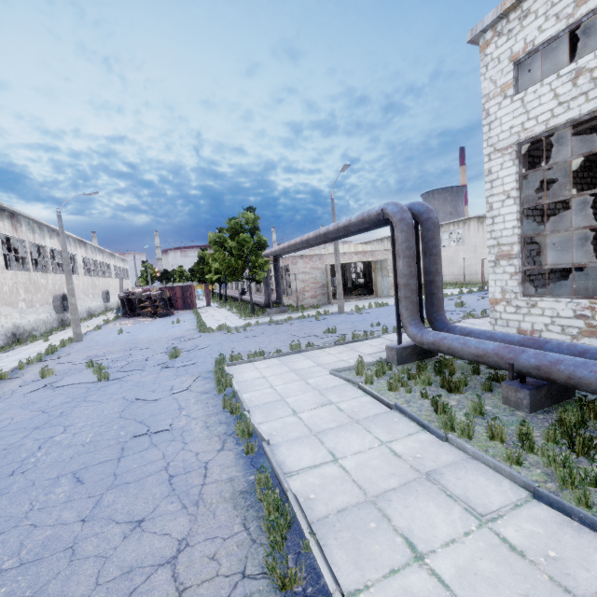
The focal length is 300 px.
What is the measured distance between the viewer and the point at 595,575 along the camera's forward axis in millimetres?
3021

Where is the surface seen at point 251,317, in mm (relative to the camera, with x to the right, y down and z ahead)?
(-3770, 1530, 23891)

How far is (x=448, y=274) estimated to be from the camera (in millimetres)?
38656

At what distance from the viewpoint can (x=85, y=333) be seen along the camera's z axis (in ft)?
77.9

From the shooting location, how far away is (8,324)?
20.7m

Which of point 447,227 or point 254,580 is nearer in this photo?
point 254,580

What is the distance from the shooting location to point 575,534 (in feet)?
11.4

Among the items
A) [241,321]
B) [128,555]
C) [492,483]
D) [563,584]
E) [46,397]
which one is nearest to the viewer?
[563,584]

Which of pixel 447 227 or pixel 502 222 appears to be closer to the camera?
pixel 502 222

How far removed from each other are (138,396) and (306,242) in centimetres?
1056

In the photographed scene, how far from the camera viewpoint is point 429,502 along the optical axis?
4.12 metres

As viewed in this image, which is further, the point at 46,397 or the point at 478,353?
the point at 46,397

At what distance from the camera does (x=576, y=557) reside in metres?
3.21

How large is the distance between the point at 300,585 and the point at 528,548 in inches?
101

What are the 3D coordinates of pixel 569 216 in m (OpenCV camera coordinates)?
(11.28, -3.40, 12.42)

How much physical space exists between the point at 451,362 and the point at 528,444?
3.80 m

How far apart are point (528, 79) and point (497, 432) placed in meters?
13.1

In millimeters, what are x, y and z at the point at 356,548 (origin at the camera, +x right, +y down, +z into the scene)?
(693, 2967, 3549)

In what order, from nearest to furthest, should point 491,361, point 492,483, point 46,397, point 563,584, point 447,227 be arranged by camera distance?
point 563,584
point 492,483
point 491,361
point 46,397
point 447,227

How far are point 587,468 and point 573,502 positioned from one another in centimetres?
55

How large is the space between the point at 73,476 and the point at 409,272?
9.27 m

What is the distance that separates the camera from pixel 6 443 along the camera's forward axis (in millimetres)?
6914

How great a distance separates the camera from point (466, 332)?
8547 mm
